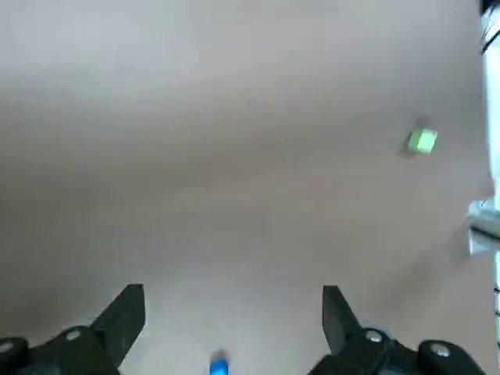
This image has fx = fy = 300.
Horizontal alignment with the green cube @ x=423, y=141 requires moving which way, left or right? Don't guess: give "null" if it isn't shown.

For the green cube @ x=423, y=141, it's right.

